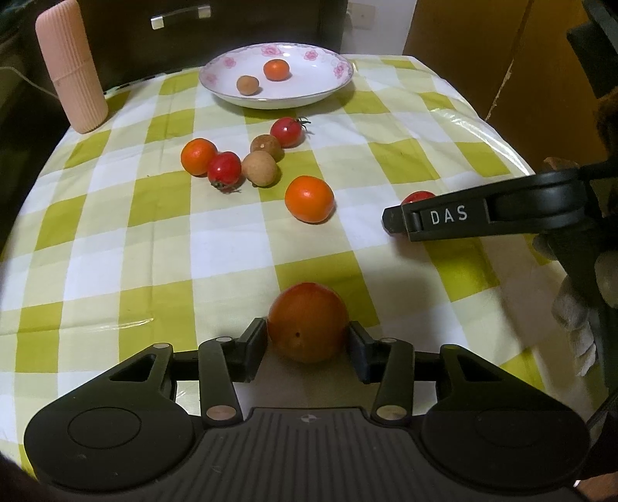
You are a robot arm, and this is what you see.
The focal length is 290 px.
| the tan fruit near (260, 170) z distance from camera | 21 centimetres. |
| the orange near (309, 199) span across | 4 centimetres. |
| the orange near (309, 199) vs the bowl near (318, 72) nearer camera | The orange. |
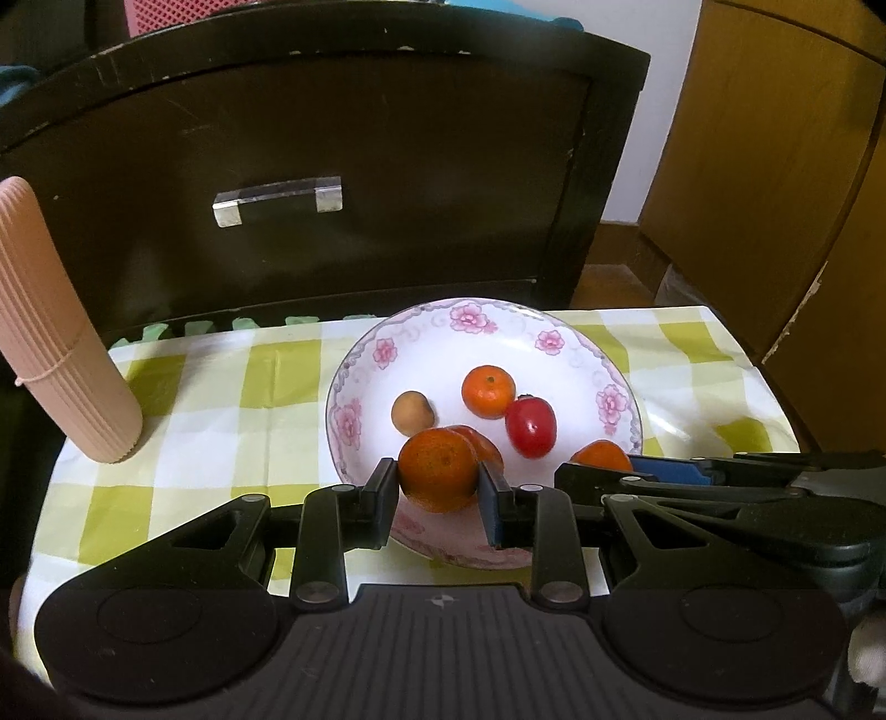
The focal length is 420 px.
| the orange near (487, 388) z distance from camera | 24 centimetres. |
